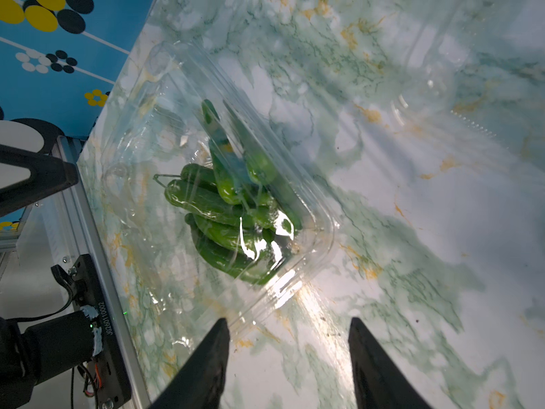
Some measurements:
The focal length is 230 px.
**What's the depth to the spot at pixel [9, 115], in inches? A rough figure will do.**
Estimated at 15 inches.

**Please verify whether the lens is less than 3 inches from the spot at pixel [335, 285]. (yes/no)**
No.

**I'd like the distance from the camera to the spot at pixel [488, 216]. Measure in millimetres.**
I'd say 119 millimetres.

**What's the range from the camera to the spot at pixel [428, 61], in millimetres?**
Roughly 134 millimetres from the viewpoint.

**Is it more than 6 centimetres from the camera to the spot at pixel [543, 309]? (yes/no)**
Yes.

